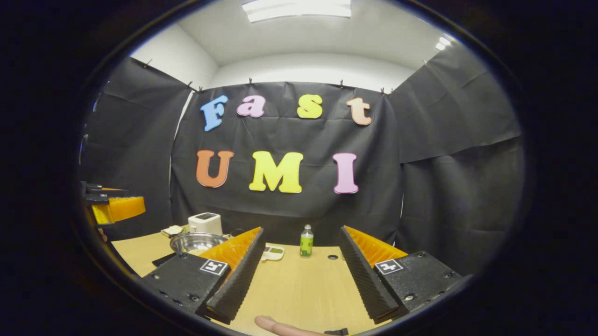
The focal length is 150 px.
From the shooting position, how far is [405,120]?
912 mm

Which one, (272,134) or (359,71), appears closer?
(272,134)

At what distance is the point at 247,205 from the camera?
0.960 metres

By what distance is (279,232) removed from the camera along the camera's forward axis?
93.1cm

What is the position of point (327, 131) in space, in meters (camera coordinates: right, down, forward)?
(0.202, -0.338, 1.065)

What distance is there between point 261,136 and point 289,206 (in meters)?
0.604

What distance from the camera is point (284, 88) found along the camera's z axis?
1.144 metres

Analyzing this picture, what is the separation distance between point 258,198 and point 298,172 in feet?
1.112

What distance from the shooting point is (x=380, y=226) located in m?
0.902

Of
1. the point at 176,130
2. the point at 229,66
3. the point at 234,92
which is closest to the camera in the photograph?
the point at 176,130

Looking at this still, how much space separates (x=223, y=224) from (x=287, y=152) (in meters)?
0.752

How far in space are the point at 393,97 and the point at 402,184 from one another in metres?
0.921

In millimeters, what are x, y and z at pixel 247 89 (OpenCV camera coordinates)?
(-483, -854, 1113)

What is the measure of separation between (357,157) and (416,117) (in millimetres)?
602

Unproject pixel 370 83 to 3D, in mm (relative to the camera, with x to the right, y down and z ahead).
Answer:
(776, -1114, 1265)

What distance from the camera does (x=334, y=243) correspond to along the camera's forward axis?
2.975 ft

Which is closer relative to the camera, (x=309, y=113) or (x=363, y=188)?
(x=363, y=188)

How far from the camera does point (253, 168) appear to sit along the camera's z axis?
1.016 m

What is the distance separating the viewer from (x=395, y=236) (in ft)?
2.817

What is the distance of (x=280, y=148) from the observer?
1.053 m

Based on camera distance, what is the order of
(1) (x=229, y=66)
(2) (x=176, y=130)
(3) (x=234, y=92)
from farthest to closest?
(1) (x=229, y=66)
(3) (x=234, y=92)
(2) (x=176, y=130)

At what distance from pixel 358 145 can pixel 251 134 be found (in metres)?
0.795

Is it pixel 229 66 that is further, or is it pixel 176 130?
pixel 229 66
